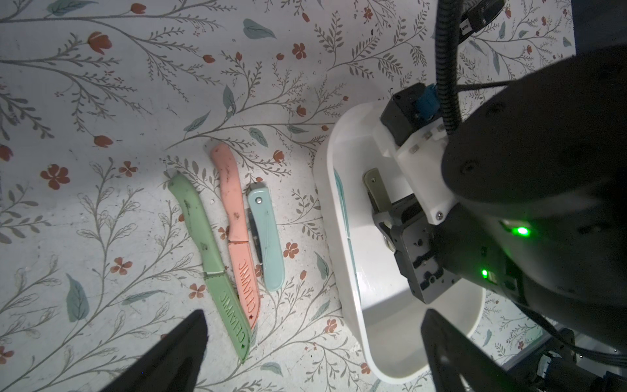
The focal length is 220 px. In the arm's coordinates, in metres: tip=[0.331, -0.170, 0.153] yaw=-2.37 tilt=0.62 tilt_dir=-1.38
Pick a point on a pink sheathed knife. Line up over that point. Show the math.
Pink sheathed knife: pixel (233, 217)
Where the gripper would land: (265, 256)
Offset right in the picture: about -0.029 m
Offset up in the picture: about 0.036 m
Picture right, in the arm's axes = (cos(yaw), sin(yaw)) = (cos(-2.37), sin(-2.37)) = (-0.717, -0.697)
Picture up, in the arm's axes = (-sin(yaw), cos(yaw)) = (0.697, -0.717)
Move = offset right * picture right + offset up * picture up = -0.029 * (-0.717, -0.697) + 0.036 * (0.697, -0.717) = (0.046, -0.006) m
Goal = tip + move = (0.331, -0.170) + (0.046, -0.006) = (0.377, -0.176) m
Distance to move = sqrt(0.046^2 + (-0.006)^2) = 0.046 m
Already lined up (within 0.02 m)? 0.046 >= 0.02, so no
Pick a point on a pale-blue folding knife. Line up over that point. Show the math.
Pale-blue folding knife: pixel (264, 237)
Where the gripper would land: (265, 256)
Offset right in the picture: about -0.001 m
Offset up in the picture: about 0.016 m
Picture right, in the arm's axes = (cos(yaw), sin(yaw)) = (cos(-2.37), sin(-2.37)) = (-0.717, -0.697)
Picture up, in the arm's axes = (-sin(yaw), cos(yaw)) = (0.697, -0.717)
Move = offset right * picture right + offset up * picture up = -0.001 * (-0.717, -0.697) + 0.016 * (0.697, -0.717) = (0.012, -0.011) m
Goal = tip + move = (0.331, -0.170) + (0.012, -0.011) = (0.343, -0.181) m
Distance to move = sqrt(0.012^2 + (-0.011)^2) = 0.016 m
Already lined up (within 0.02 m)? 0.016 < 0.02, so yes
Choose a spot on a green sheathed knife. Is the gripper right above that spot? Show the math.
Green sheathed knife: pixel (206, 244)
Where the gripper would land: (265, 256)
Offset right in the picture: about -0.052 m
Offset up in the picture: about 0.014 m
Picture right, in the arm's axes = (cos(yaw), sin(yaw)) = (cos(-2.37), sin(-2.37)) = (-0.717, -0.697)
Picture up, in the arm's axes = (-sin(yaw), cos(yaw)) = (0.697, -0.717)
Move = offset right * picture right + offset up * picture up = -0.052 * (-0.717, -0.697) + 0.014 * (0.697, -0.717) = (0.047, 0.026) m
Goal = tip + move = (0.331, -0.170) + (0.047, 0.026) = (0.378, -0.144) m
Distance to move = sqrt(0.047^2 + 0.026^2) = 0.054 m
Lined up (within 0.02 m)? 0.054 >= 0.02, so no
